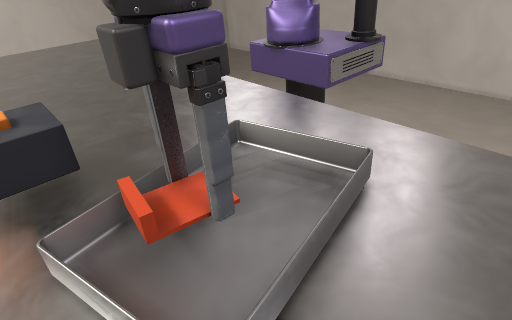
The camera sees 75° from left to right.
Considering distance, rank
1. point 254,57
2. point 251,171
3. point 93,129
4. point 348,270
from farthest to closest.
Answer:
1. point 254,57
2. point 93,129
3. point 251,171
4. point 348,270

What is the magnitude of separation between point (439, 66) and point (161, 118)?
3.223 metres

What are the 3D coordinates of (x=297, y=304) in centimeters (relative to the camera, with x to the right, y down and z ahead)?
(2.9, 10.1, 23.2)

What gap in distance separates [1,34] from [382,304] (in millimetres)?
4183

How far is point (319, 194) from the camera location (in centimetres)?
33.4

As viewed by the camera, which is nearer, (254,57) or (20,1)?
(254,57)

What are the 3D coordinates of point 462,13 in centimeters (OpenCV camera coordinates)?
(163.3, -115.9, 263.2)

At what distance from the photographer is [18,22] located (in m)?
3.303

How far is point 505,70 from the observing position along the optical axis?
2562 mm

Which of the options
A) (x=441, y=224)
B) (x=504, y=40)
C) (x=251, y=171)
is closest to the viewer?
(x=441, y=224)

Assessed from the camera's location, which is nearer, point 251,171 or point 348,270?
point 348,270

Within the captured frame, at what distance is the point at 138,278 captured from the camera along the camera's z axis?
10.17 inches

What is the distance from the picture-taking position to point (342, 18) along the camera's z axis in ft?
11.292

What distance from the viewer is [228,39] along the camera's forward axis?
16.344ft

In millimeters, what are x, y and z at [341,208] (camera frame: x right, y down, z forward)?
(74, 42, 289)

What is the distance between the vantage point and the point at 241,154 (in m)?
0.416

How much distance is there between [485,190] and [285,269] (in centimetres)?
23.7

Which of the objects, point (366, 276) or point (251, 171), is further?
point (251, 171)

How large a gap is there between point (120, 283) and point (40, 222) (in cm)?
13.9

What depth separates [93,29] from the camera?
147.95 inches

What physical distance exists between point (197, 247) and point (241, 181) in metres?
0.102

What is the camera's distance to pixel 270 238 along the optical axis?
0.937ft

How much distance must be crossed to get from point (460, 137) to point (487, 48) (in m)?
0.970
